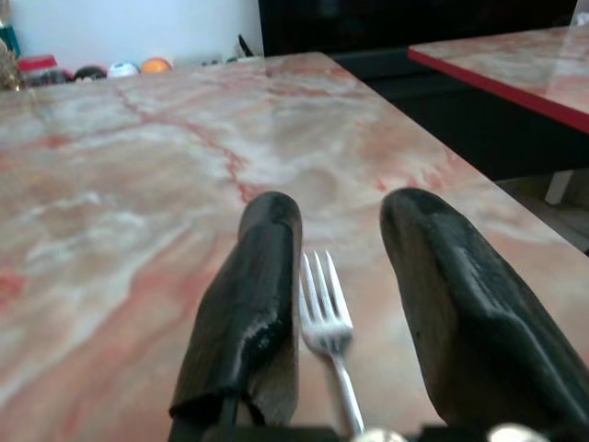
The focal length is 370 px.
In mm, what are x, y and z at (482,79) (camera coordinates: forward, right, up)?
(433, 237, 169)

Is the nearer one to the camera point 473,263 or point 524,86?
point 473,263

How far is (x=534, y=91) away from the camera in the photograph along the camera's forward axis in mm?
355

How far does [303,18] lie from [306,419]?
0.914m

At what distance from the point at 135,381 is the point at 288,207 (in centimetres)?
9.3

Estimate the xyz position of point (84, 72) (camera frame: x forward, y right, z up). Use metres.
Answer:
(0.853, -0.475, 0.346)

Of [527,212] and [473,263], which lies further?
[527,212]

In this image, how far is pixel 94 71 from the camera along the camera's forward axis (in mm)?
862

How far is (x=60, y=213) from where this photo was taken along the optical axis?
0.244 metres

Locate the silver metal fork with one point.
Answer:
(327, 322)

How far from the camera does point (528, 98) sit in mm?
357

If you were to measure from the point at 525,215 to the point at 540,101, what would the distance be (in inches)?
8.52

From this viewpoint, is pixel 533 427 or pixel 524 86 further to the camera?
pixel 524 86

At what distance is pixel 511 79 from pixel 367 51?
1.728ft

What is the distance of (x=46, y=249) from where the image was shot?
0.209m

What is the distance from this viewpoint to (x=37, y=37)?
0.832 metres

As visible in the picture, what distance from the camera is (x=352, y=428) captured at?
10.4 centimetres

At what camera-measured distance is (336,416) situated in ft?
0.355
